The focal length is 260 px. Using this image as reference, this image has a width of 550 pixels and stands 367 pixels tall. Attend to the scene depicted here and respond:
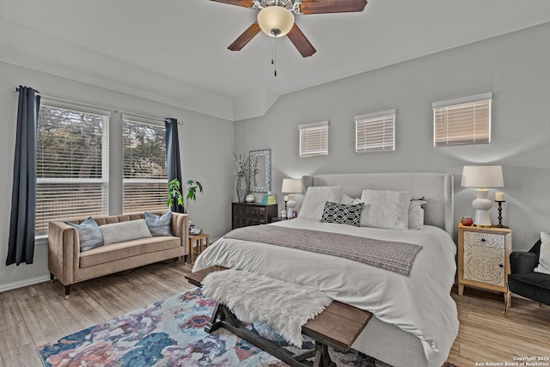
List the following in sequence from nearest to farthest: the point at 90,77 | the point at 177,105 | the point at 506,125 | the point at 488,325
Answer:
the point at 488,325, the point at 506,125, the point at 90,77, the point at 177,105

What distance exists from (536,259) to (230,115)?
5203 mm

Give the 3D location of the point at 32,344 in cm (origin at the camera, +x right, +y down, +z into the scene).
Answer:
(-194, 128, 211)

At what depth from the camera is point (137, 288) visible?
3225 mm

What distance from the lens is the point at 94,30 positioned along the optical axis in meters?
2.94

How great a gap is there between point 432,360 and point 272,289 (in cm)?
105

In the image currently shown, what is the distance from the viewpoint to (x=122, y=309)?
2682mm

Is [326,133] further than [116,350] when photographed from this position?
Yes

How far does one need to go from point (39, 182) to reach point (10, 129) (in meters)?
0.69

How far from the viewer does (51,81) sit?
3438mm

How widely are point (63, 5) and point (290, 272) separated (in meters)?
3.27

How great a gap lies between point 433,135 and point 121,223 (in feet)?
14.4

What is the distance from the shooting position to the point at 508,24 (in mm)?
2895

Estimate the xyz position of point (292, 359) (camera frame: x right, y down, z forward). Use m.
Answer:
(0.12, 1.19, 1.78)

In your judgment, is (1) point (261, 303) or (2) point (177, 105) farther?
(2) point (177, 105)

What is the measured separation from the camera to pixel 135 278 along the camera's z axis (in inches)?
139

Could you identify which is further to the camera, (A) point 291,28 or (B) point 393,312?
(A) point 291,28

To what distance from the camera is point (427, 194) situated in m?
3.42

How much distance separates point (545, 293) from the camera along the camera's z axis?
7.14 feet

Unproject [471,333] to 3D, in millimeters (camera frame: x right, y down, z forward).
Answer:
(1674, 1282, 2252)

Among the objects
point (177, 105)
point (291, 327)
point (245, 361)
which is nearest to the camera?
point (291, 327)

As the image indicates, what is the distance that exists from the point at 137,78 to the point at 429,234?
14.7ft

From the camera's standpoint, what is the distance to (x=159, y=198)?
182 inches
